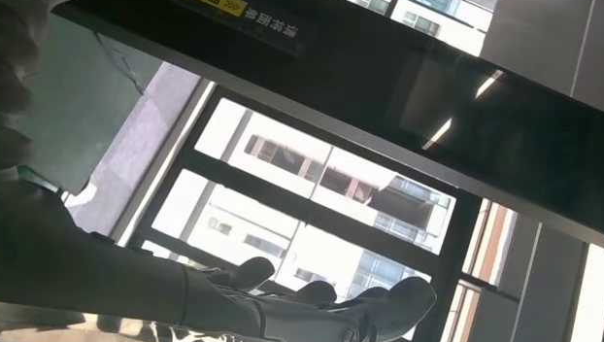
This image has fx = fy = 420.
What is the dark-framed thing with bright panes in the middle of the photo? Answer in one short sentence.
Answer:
It is a window.
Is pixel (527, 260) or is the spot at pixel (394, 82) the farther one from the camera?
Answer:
Pixel (527, 260).
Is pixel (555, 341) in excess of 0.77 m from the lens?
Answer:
Yes.
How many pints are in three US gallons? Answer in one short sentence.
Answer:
There are 24 US pints in three US gallons.
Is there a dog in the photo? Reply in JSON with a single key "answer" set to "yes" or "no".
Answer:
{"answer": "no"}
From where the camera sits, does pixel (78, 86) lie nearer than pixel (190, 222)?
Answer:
Yes.
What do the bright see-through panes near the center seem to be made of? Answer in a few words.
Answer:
Clear glass
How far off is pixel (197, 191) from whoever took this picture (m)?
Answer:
~2.3 m.
